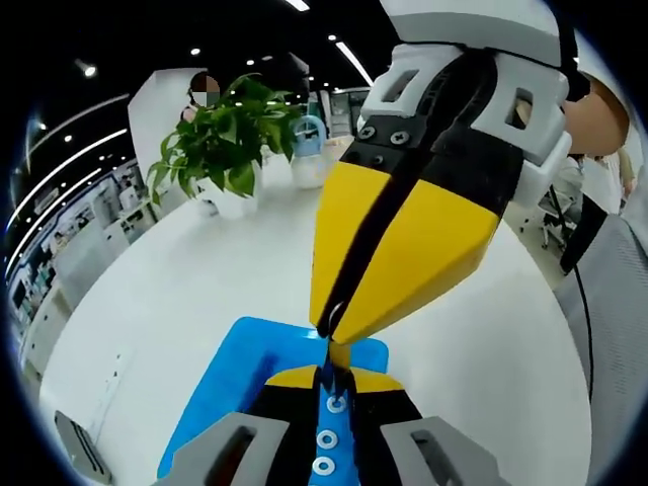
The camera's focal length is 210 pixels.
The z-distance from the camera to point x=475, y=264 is 5 cm.
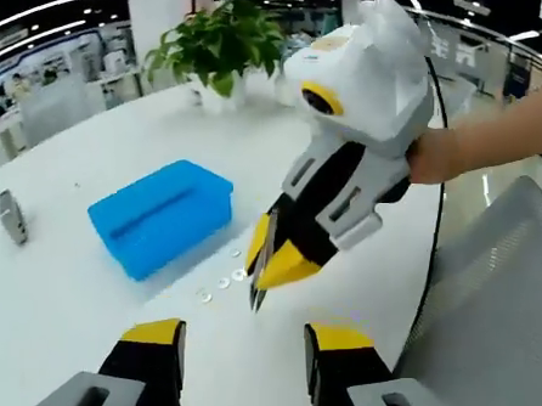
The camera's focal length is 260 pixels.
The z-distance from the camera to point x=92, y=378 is 5 cm.
